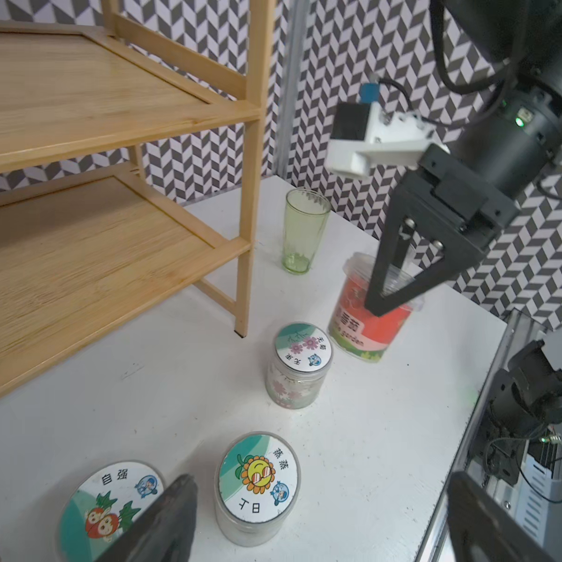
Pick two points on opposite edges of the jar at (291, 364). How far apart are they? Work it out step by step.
Physical size ~ 7.4 cm
Opposite edges: (269, 360), (328, 371)
Size in the image = sqrt((328 - 269)**2 + (371 - 360)**2) = 60 px
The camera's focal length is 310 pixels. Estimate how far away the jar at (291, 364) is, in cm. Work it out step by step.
Depth = focal length * physical size / size in the image = 310 * 7.4 / 60 = 38.2 cm
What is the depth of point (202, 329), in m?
0.49
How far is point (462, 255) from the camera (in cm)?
18.5
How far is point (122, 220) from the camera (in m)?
0.36
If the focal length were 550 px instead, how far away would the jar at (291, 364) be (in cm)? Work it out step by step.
Depth = focal length * physical size / size in the image = 550 * 7.4 / 60 = 67.8 cm
